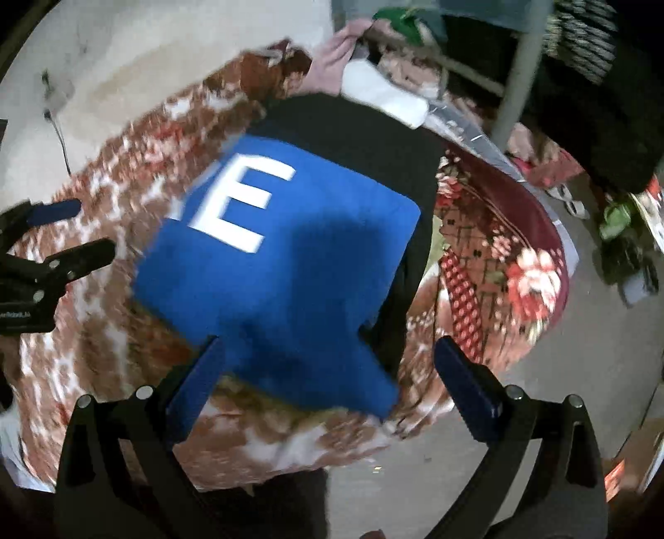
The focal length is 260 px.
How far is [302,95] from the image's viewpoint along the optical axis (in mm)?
293

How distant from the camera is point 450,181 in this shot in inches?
16.65

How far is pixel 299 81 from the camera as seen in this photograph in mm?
688

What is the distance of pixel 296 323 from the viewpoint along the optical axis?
7.39 inches

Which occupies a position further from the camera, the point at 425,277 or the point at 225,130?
the point at 225,130

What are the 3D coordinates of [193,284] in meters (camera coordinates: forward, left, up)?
(0.197, 0.121, -0.014)

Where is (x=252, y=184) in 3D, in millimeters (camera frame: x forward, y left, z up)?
(235, 79, 83)

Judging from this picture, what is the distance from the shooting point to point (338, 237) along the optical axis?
8.46 inches

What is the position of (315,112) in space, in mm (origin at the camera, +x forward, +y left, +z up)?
(271, 21, 192)

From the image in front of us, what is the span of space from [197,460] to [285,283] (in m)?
0.34

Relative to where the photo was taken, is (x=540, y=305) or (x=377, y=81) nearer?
(x=540, y=305)

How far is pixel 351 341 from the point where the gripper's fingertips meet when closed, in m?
0.05

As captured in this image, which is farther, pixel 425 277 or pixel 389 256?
pixel 425 277

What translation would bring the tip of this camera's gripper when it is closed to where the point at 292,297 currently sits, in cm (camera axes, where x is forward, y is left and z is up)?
(6.7, 3.2, 1.4)

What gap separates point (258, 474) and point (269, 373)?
0.26 metres

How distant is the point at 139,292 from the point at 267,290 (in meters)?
0.14

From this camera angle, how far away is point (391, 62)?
550 millimetres

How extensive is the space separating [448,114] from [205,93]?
2.786 ft

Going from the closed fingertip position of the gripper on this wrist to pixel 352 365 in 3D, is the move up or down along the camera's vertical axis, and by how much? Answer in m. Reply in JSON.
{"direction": "down", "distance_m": 0.034}

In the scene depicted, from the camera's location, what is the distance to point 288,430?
0.979 ft

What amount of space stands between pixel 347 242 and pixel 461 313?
22.4cm

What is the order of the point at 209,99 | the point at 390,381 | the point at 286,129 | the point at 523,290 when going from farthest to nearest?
the point at 209,99 > the point at 523,290 > the point at 286,129 > the point at 390,381

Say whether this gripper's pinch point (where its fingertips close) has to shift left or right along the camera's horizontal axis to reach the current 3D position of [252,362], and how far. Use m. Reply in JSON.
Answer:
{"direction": "left", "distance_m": 0.066}

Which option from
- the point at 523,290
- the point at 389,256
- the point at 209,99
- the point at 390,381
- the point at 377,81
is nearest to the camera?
the point at 390,381

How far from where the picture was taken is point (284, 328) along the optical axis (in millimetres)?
188

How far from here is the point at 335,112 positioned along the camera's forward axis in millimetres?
268

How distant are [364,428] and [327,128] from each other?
0.39 metres
